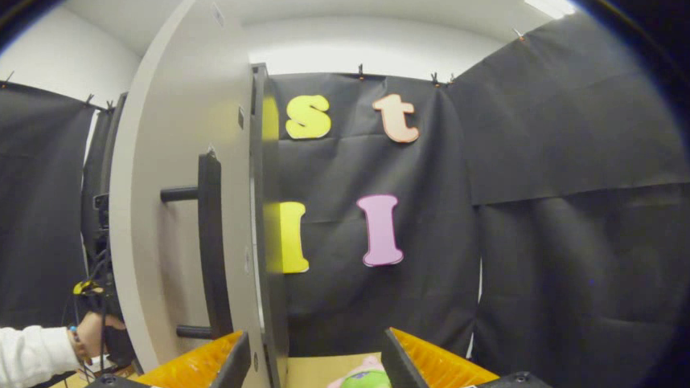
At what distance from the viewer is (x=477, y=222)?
94.9 cm

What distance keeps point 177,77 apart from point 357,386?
73.7 centimetres

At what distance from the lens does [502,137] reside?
815mm

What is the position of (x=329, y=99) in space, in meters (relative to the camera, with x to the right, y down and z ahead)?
(-0.057, -0.481, 1.080)

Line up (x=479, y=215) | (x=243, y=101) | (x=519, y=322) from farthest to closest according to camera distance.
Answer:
(x=479, y=215), (x=519, y=322), (x=243, y=101)

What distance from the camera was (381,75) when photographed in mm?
1108

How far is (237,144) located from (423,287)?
859 millimetres

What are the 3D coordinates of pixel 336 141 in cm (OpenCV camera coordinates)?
(-3.0, -24.3, 103.8)

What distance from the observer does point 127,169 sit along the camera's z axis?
11.9cm

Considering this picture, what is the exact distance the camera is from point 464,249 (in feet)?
3.043

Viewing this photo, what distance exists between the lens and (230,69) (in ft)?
1.095

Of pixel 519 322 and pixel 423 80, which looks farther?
pixel 423 80

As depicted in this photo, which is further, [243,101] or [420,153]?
[420,153]

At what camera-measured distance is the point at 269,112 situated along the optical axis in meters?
0.554

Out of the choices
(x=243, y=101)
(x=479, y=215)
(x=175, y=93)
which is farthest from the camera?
(x=479, y=215)

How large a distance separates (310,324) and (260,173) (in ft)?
2.464

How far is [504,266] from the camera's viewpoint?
2.644ft

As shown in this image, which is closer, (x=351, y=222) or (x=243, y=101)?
(x=243, y=101)

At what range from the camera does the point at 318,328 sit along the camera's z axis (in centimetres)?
87.5

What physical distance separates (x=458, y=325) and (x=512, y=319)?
0.254m

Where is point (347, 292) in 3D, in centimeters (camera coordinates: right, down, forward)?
(1.7, 41.3, 90.2)

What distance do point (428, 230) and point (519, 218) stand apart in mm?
360

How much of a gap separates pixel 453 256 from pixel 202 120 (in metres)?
0.964
